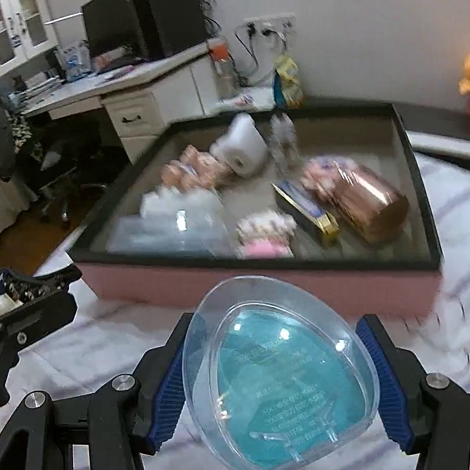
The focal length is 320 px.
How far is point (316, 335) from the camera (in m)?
0.11
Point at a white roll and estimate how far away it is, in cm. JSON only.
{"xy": [242, 147], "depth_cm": 32.1}
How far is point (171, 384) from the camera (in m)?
0.08
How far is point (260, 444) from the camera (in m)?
0.08
